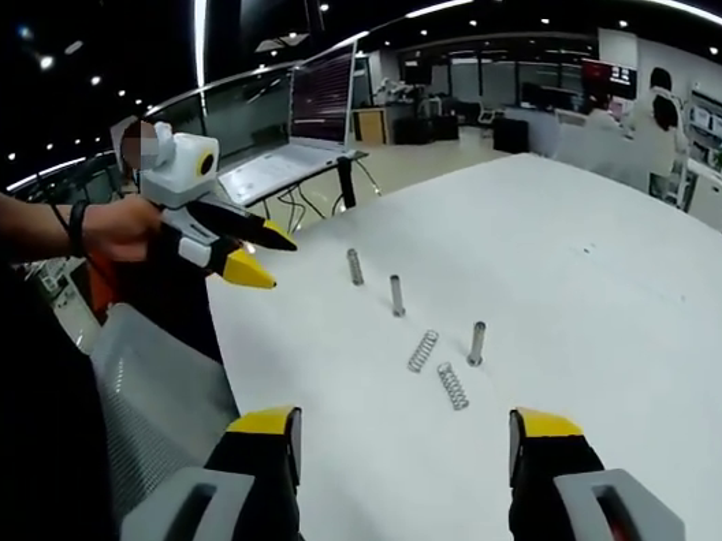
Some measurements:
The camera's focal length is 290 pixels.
Question: From this vantage point, how far off is the point at column 386, row 111, in feet?
Answer: 15.2

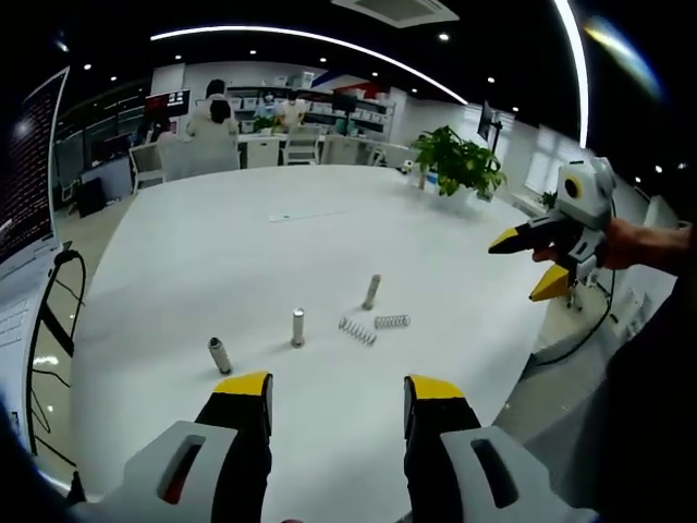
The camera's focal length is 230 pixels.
Question: From this vantage point, how far off is the point at column 322, row 319, in feet?
Answer: 1.0

